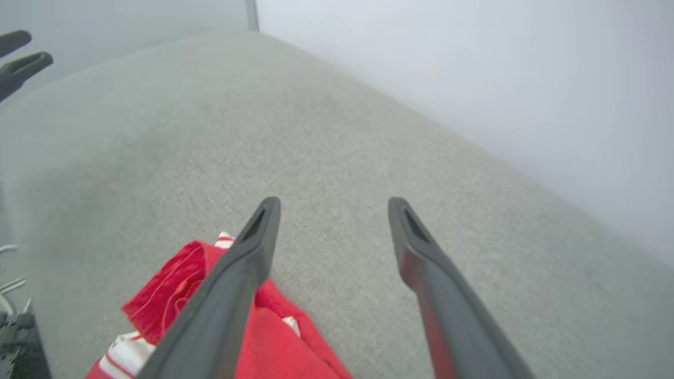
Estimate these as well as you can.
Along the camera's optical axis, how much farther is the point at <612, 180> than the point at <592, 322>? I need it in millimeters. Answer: approx. 184 mm
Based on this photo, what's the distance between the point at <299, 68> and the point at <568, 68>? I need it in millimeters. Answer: approx. 418 mm
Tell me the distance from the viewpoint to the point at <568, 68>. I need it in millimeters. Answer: approx. 394 mm
